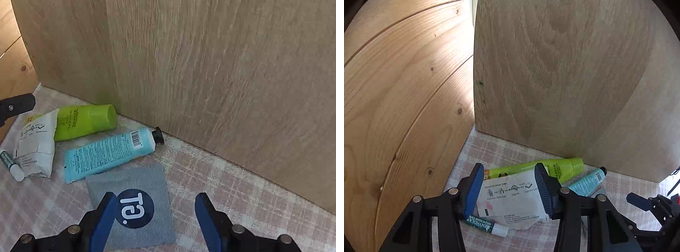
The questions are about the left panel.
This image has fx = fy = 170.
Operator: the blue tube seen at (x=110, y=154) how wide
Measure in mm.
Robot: About 28mm.
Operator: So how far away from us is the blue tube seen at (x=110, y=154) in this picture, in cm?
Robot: About 14.6cm.
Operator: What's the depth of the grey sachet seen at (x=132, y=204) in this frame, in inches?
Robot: About 5.5in.
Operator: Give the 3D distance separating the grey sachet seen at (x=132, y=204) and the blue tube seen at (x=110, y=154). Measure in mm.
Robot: About 47mm.
